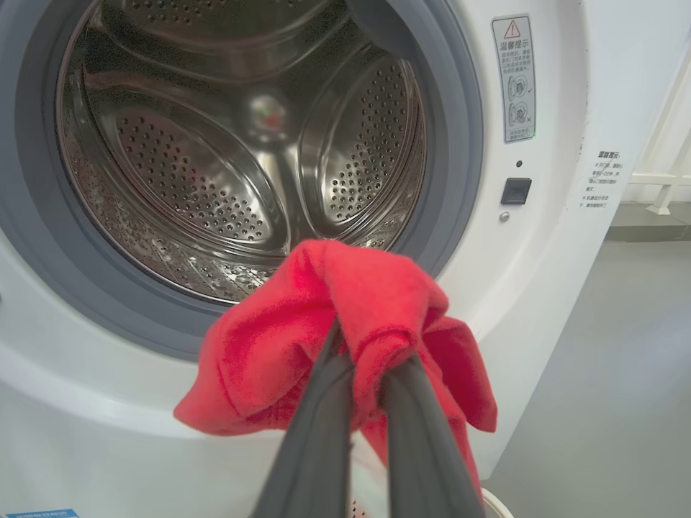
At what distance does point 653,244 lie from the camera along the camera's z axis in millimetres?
1186

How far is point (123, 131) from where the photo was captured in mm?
465

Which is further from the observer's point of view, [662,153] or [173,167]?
[662,153]

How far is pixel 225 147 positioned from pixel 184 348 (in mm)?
334

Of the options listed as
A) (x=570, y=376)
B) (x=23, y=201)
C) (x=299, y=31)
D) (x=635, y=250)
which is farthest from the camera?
(x=635, y=250)

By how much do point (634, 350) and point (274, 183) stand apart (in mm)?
857

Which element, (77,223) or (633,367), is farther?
(633,367)

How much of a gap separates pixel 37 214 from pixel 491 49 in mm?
305

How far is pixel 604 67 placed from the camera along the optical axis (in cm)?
21.3

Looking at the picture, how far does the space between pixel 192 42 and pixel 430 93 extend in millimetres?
355

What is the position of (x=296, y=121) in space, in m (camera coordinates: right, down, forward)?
(-0.071, -0.204, 0.518)

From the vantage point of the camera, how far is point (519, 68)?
0.222m

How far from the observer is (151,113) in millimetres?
468

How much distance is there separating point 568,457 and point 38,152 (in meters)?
0.745

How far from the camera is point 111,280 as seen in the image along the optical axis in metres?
0.277

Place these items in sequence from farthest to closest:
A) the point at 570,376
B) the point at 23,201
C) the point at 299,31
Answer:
the point at 570,376
the point at 299,31
the point at 23,201

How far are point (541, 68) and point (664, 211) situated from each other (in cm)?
153.0

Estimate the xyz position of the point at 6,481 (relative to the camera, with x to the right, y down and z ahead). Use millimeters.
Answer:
(-313, 206, 324)

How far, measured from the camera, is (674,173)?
49.73 inches

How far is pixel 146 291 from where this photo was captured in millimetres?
312

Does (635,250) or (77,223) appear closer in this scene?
(77,223)

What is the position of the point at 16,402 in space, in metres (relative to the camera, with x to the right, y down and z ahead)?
(-0.254, 0.111, 0.275)

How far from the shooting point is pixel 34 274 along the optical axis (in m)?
0.243
